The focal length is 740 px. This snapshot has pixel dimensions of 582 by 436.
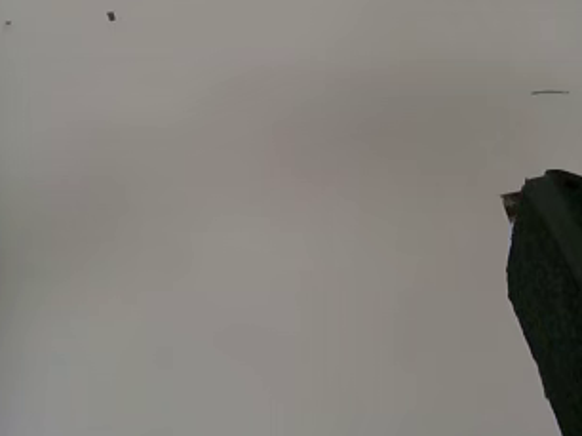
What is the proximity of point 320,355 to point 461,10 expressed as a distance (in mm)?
222

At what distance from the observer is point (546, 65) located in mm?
427

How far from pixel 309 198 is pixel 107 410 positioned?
0.14 meters

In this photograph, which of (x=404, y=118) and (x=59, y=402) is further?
(x=404, y=118)

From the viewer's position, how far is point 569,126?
0.41 meters

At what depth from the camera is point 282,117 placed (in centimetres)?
40.2

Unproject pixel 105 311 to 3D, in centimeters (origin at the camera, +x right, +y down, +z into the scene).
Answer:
(-8.8, 4.3, 35.9)

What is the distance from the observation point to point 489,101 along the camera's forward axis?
41.5 cm

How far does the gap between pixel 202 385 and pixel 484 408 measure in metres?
0.13

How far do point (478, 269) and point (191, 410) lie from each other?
0.16 metres

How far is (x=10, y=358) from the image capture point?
348mm

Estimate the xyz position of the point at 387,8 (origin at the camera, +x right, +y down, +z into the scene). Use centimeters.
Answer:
(5.7, -12.5, 43.2)

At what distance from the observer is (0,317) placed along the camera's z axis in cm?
35.5

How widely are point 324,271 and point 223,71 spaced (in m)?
0.12

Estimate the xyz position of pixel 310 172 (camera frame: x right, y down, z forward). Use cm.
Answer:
(1.1, -2.5, 39.2)

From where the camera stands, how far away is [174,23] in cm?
41.7

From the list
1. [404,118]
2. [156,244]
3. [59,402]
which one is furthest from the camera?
[404,118]

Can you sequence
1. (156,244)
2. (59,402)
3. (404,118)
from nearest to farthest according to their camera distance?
(59,402) → (156,244) → (404,118)

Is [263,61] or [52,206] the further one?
[263,61]

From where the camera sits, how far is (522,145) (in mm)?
407

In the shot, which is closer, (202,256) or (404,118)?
(202,256)

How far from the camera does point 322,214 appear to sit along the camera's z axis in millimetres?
384

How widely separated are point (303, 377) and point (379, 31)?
201mm
